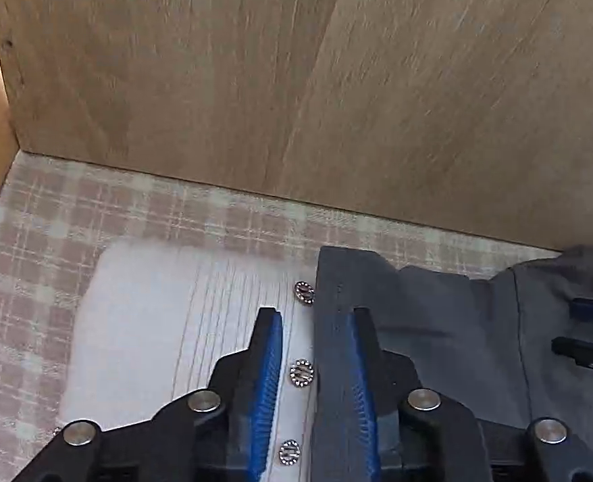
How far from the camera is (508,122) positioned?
0.191m

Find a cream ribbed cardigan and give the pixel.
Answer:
(162, 334)

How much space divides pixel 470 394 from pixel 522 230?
13.8cm

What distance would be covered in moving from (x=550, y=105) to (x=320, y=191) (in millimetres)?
144

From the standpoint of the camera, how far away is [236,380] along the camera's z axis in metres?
0.089

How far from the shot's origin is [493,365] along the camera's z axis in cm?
20.5

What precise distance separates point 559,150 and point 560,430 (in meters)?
0.195

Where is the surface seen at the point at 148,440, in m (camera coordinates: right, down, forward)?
(-0.029, 0.039, 0.070)

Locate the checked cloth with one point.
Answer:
(67, 213)

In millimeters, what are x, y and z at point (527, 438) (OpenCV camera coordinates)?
(44, 40, 66)

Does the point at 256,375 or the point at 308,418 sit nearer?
the point at 256,375

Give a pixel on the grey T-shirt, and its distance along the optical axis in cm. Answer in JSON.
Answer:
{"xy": [432, 314], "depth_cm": 21.6}

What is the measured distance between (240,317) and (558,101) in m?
0.194

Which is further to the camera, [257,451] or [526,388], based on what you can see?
[526,388]

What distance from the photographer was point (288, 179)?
0.788 ft

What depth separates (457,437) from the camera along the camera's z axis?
6.7 centimetres

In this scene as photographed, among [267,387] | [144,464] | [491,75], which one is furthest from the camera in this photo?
[491,75]

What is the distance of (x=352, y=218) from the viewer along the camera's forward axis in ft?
0.882

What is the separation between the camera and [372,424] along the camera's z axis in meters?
0.077

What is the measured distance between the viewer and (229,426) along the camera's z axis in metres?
0.078
